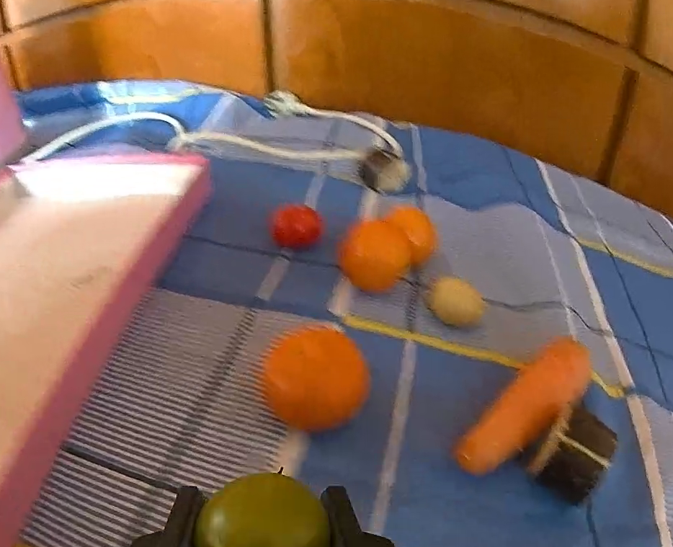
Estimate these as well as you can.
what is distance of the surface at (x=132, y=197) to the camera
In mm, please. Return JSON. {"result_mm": 301}
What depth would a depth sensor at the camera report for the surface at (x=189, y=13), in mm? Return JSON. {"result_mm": 426}
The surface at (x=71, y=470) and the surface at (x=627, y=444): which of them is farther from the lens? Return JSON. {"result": "surface at (x=627, y=444)"}
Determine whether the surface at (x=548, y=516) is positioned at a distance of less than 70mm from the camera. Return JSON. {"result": false}
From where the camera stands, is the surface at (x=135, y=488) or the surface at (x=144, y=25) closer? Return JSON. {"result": "surface at (x=135, y=488)"}
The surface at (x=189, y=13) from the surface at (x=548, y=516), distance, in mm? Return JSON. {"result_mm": 541}
